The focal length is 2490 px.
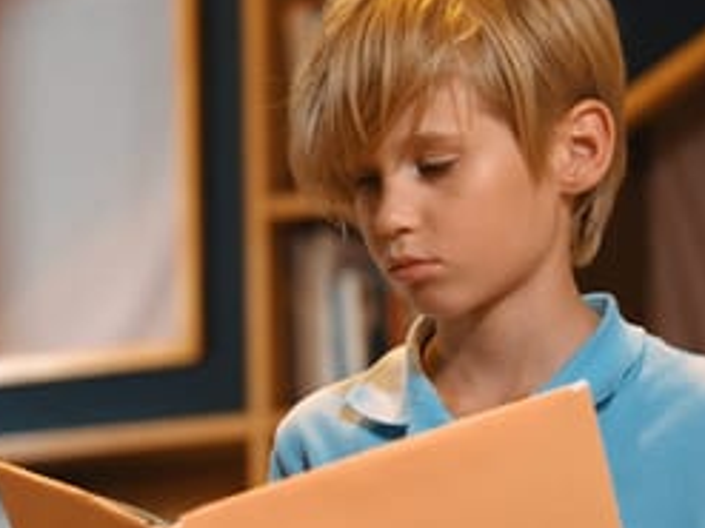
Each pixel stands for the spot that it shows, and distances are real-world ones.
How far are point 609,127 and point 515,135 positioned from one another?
0.07 m

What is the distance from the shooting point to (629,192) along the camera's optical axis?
11.4 ft

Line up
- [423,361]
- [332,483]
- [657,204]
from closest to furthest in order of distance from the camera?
1. [332,483]
2. [423,361]
3. [657,204]

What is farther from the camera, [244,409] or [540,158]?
[244,409]

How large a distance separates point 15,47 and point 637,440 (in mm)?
2886

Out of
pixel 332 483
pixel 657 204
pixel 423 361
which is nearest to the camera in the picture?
pixel 332 483

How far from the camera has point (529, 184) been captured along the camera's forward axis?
1.22 metres

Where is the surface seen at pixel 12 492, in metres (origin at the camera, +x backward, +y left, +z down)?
(-1.26, 0.17, 0.12)

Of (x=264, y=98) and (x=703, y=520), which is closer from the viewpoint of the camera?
(x=703, y=520)

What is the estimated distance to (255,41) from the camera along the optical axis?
3573 mm

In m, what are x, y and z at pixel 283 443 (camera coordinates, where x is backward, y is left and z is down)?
(-1.31, 0.04, 0.09)

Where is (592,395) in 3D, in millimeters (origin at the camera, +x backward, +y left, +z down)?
(-1204, -115, 63)

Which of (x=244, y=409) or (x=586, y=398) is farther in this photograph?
(x=244, y=409)

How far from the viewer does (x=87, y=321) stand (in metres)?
3.88

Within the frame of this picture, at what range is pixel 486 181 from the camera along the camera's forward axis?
1.20 m

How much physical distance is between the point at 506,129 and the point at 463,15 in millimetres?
59

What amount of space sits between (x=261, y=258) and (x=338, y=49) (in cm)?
230

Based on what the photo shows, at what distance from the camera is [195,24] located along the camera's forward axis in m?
3.63

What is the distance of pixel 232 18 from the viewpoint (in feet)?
11.9

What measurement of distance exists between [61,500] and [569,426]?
0.82ft

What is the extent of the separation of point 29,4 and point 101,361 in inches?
26.8

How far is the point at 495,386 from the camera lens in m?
1.27

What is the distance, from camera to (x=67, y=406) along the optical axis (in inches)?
144
